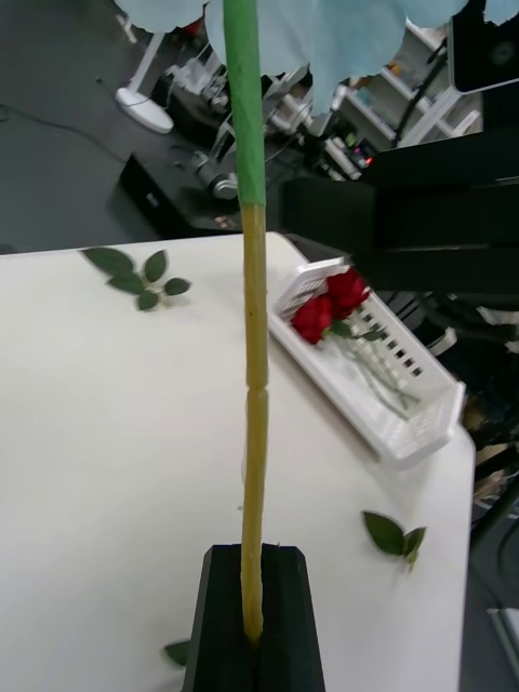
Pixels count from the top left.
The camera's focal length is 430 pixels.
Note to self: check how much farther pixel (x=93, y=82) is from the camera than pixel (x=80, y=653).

2.8 metres more distance.

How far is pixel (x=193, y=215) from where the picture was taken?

Pixel (x=193, y=215) sits about 2.2 metres away.

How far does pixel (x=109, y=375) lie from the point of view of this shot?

Pixel (x=109, y=375) sits about 0.5 metres away.

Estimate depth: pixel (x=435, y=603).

The depth is 0.6 metres.

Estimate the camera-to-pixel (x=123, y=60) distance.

Maybe 3.8 metres.

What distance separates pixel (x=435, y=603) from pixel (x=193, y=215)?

roughly 2.1 metres

